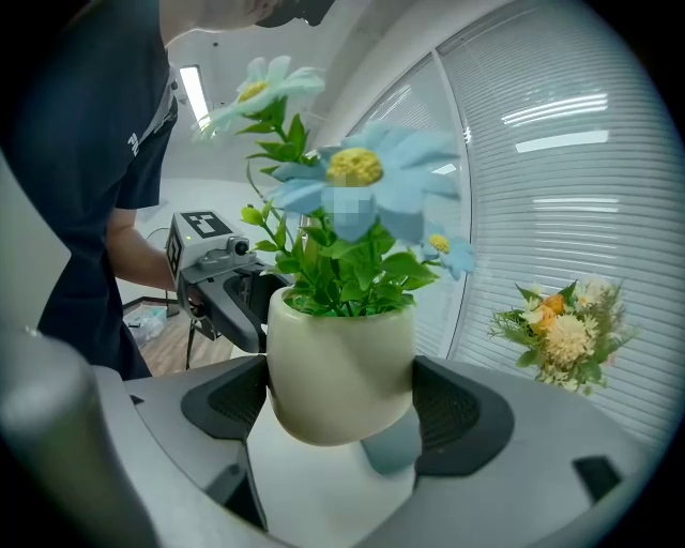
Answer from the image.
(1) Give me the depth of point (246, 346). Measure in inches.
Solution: 4.4 in
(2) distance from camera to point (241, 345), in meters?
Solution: 0.113 m
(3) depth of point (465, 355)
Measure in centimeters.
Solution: 41.4 cm
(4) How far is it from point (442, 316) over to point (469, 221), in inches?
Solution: 12.8 in
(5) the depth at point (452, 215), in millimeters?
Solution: 468 mm
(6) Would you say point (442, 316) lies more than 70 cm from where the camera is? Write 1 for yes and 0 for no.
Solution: 0
